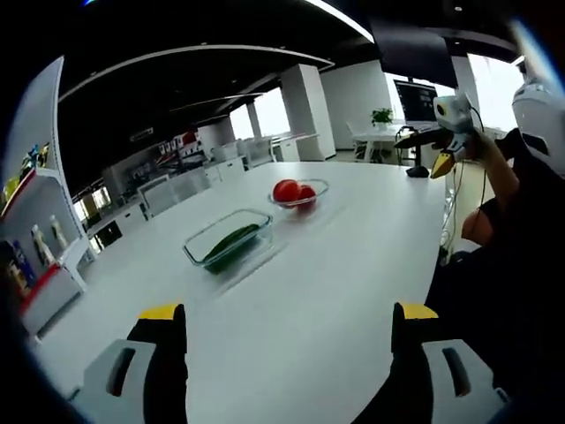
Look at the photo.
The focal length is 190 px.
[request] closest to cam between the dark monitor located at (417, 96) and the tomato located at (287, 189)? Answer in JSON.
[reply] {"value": "tomato"}
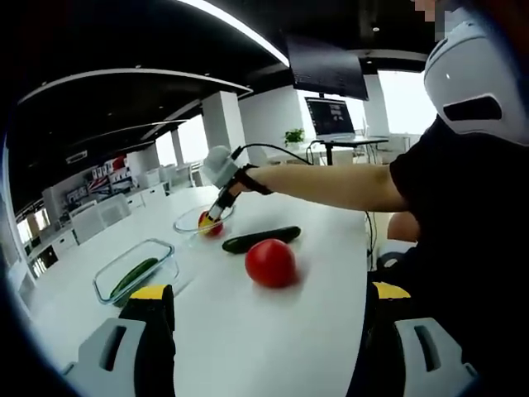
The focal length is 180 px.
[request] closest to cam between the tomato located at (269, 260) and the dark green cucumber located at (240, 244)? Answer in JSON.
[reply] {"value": "tomato"}
